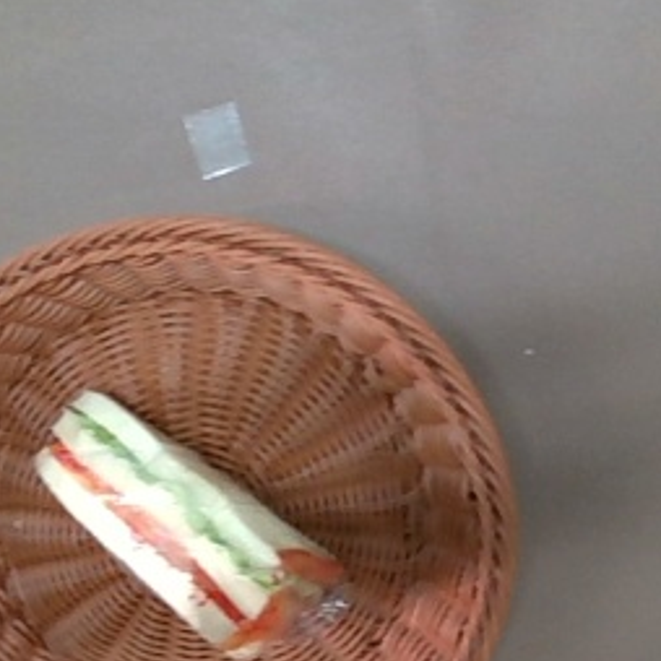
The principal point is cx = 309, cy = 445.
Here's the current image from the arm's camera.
### Hey, could you tell me where the sandwich sits relative to the gripper camera? Give me x, y, z in m, with the axes defined as x right, y down, z forward.
-0.050, 0.033, 0.442

